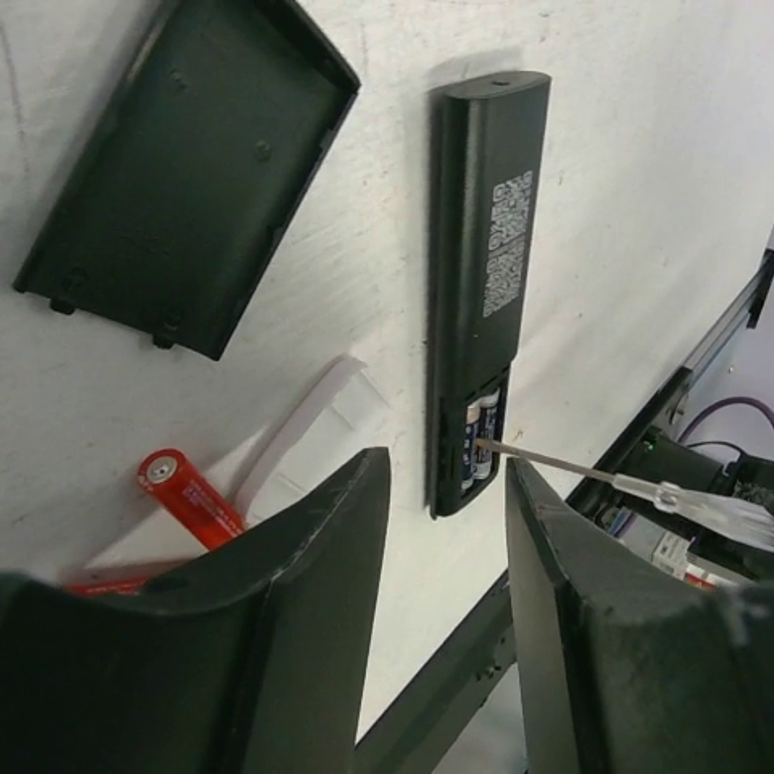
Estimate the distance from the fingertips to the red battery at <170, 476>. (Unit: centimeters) 5.9
